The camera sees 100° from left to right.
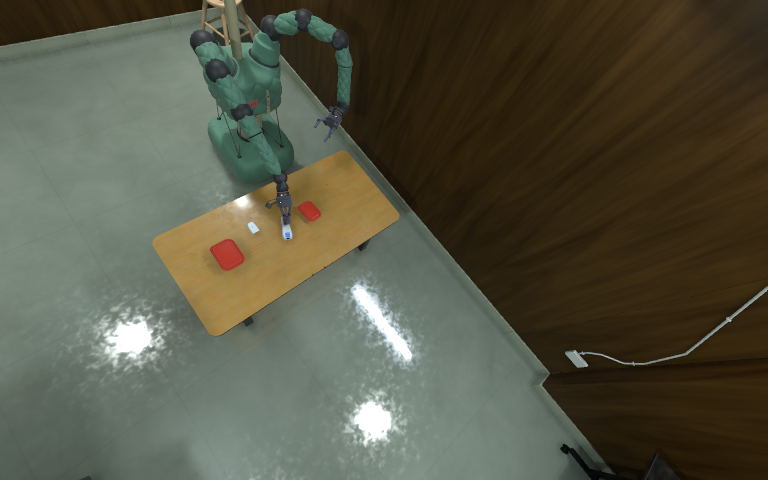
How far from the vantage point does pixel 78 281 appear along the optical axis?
5.966ft

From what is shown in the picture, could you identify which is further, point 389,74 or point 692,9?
point 389,74

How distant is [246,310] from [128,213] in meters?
1.15

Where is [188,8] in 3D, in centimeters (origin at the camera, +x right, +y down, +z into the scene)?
(-162.2, -192.1, 270.6)

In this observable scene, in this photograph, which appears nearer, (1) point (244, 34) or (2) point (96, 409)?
(2) point (96, 409)

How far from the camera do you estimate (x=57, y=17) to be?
2.24 metres

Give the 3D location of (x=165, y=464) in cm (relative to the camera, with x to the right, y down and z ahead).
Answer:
(-107.2, 110.1, 159.9)

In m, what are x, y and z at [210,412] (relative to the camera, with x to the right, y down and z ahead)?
(-0.921, 0.915, 1.731)

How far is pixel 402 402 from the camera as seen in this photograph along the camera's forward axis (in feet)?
6.56

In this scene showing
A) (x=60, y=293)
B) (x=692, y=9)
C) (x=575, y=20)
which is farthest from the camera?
(x=60, y=293)

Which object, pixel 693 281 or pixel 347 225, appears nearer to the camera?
pixel 693 281

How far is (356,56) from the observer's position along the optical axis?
2.09 m

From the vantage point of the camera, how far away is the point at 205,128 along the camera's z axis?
242.5cm

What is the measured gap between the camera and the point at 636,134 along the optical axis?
3.869 feet

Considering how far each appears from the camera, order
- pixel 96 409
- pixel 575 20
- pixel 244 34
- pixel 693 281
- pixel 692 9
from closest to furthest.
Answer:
pixel 692 9 < pixel 575 20 < pixel 693 281 < pixel 96 409 < pixel 244 34

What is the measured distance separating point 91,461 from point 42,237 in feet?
4.08

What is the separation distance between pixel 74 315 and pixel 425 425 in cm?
205.7

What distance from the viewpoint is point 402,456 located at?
187.9cm

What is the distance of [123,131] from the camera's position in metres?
2.25

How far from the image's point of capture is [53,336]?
1.69 metres

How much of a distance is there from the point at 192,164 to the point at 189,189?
205 mm

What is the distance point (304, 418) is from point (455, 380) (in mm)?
969

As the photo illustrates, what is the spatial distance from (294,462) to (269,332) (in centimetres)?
70.1
